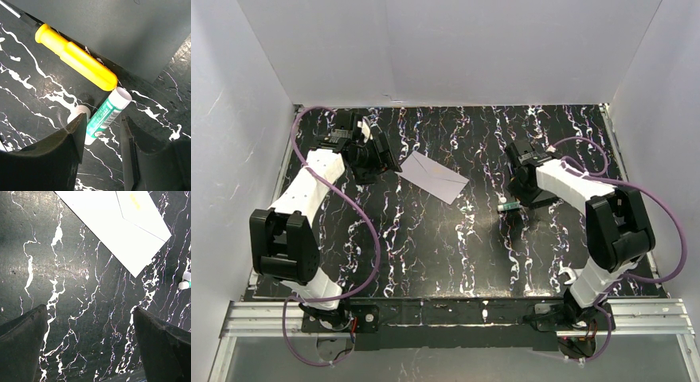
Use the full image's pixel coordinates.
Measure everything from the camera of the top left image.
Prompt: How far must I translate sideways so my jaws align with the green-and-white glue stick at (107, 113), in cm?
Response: right by 0.4

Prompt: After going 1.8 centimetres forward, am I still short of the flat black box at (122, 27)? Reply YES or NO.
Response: YES.

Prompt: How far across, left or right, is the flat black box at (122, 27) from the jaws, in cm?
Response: right by 1.6

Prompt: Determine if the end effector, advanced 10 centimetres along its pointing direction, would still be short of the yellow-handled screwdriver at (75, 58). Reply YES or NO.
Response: NO.

